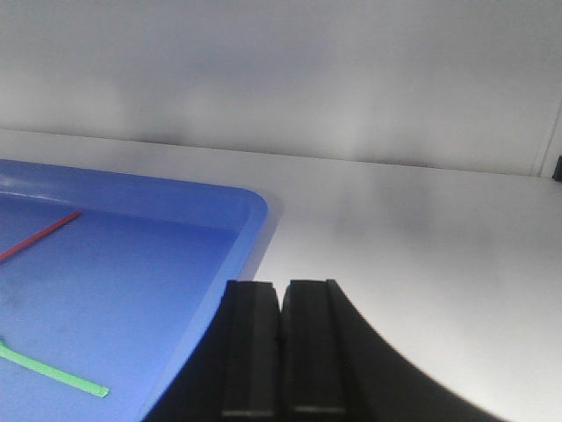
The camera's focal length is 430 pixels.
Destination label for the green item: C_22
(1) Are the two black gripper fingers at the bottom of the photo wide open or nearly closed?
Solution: Nearly closed
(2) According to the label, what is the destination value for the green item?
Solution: The destination value for the green item is C_22.
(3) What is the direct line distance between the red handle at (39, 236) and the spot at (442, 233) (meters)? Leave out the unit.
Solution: 0.344
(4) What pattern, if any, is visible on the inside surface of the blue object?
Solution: None; it is plain
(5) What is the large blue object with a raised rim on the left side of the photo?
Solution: A tray
